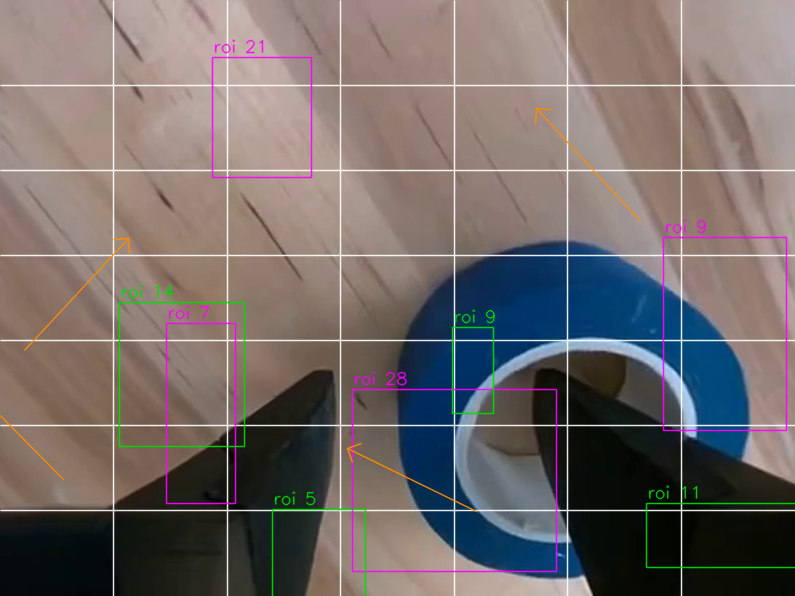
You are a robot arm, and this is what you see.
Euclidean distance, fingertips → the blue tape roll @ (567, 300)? 3.7 centimetres
